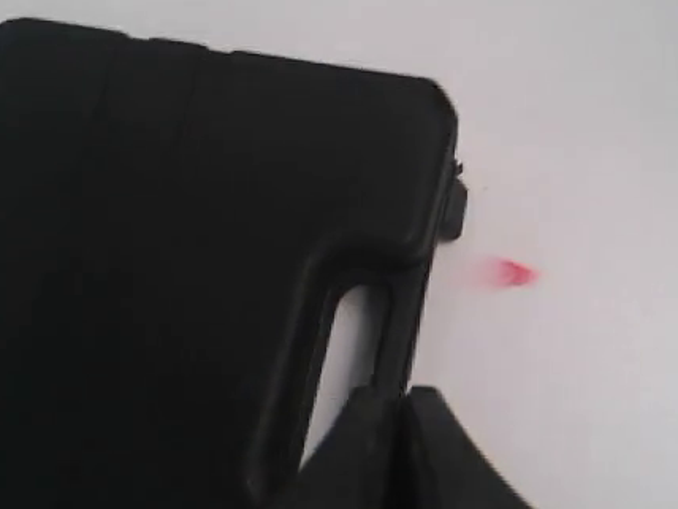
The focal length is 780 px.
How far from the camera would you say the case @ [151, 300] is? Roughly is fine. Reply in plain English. The range from the camera to the case @ [151, 300] is 313 mm.
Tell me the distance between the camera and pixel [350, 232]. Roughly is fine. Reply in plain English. The picture puts pixel [350, 232] at a depth of 313 mm.
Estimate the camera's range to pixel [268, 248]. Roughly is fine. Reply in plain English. The z-distance from the camera to pixel [268, 248] is 314 mm.
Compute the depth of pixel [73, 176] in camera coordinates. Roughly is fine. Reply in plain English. Along the camera's viewing axis, pixel [73, 176] is 333 mm out.
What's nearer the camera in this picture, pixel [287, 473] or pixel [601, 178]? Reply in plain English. Of pixel [287, 473] and pixel [601, 178], the shallower in depth is pixel [287, 473].
